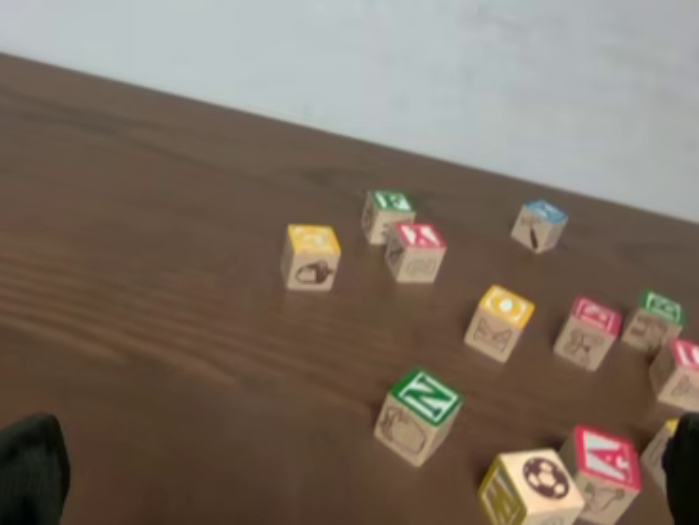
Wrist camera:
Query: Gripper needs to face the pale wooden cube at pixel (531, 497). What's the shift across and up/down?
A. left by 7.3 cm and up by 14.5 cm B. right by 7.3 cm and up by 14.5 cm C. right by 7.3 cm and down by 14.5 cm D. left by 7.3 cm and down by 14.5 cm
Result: C. right by 7.3 cm and down by 14.5 cm
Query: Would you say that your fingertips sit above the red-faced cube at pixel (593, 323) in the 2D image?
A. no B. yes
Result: A. no
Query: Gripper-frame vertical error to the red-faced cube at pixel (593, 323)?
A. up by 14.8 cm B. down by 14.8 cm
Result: B. down by 14.8 cm
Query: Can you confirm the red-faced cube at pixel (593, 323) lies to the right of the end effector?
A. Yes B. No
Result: A. Yes
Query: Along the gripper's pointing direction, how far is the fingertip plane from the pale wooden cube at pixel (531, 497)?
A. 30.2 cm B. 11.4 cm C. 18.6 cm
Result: B. 11.4 cm
